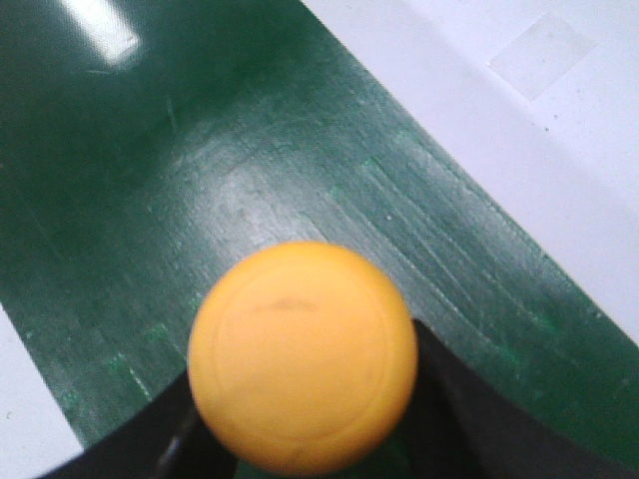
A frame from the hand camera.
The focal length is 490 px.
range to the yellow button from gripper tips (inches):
1.7
